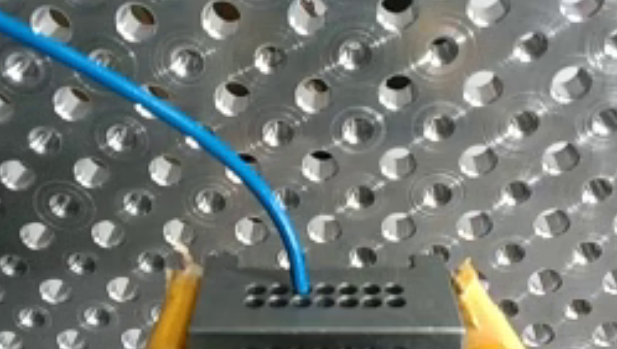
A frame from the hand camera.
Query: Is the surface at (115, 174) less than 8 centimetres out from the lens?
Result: nope
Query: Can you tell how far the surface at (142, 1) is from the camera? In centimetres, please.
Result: 17.1 centimetres
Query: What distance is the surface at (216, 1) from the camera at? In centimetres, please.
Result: 17.1 centimetres
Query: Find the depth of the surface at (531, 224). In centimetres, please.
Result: 19.8 centimetres
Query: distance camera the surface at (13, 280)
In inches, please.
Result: 8.6 inches
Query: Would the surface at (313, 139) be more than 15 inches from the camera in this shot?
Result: nope
